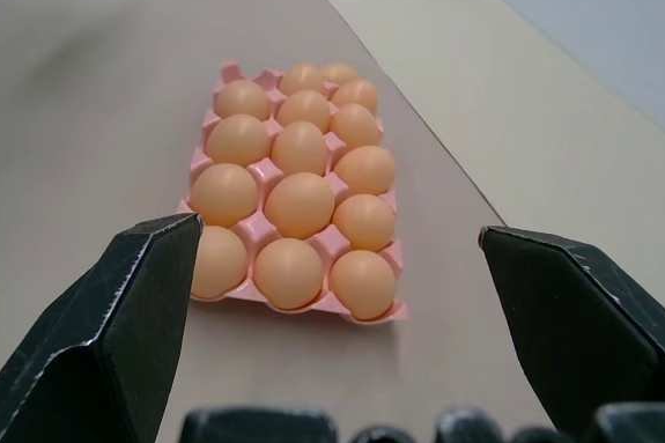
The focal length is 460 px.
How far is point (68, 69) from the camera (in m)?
0.38
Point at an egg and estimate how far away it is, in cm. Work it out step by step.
Location: (288, 268)
Opposite edges: (266, 247), (312, 299)
Apparent size = √((312 - 266)² + (299 - 247)²) = 69 px
Actual size ≈ 3.8 cm
Distance from the camera = focal length × actual size / apparent size = 460 × 3.8 / 69 = 25.3 cm
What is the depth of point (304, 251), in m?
0.25
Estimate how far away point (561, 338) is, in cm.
7.3
